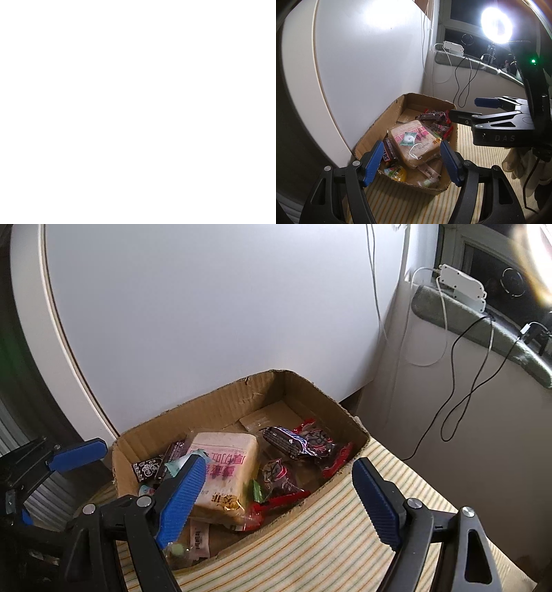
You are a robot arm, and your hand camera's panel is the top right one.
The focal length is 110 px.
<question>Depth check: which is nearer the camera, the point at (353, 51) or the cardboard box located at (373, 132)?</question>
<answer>The point at (353, 51) is closer.</answer>
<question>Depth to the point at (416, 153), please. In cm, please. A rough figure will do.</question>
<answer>Close to 18 cm.</answer>
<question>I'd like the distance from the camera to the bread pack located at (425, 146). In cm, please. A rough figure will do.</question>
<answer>19 cm from the camera.</answer>
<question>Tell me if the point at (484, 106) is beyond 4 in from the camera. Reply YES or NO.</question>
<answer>YES</answer>
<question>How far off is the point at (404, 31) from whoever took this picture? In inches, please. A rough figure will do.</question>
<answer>I'd say 9 in.</answer>
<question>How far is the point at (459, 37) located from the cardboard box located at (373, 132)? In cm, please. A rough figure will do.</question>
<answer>I get 208 cm.</answer>
